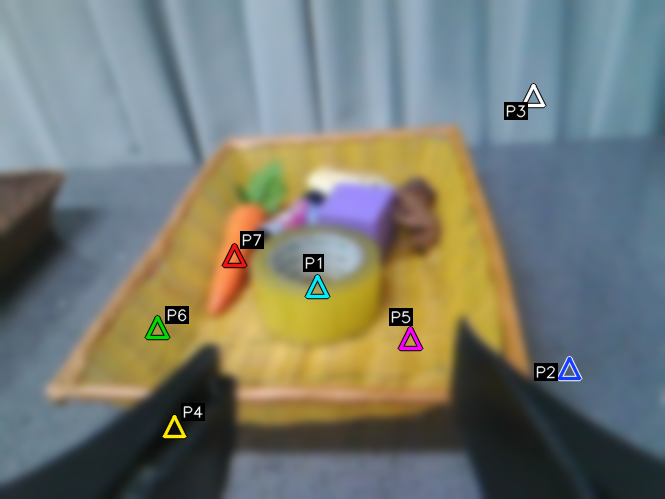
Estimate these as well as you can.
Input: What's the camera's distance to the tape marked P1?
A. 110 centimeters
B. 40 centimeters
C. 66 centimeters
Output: B.
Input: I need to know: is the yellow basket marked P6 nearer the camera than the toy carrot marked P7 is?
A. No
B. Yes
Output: B.
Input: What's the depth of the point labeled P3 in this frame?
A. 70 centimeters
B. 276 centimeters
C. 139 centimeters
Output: A.
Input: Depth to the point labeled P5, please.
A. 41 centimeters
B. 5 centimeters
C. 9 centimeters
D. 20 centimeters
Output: A.
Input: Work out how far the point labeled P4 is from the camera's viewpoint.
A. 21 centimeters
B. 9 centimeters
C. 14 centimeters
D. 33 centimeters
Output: B.
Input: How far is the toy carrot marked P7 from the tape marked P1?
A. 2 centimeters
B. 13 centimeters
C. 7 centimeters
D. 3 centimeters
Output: B.
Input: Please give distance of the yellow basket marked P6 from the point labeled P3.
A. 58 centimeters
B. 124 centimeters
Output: A.
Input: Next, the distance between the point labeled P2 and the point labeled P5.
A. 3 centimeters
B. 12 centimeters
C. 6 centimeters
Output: B.
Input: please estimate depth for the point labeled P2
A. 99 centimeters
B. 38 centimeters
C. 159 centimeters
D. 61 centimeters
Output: B.
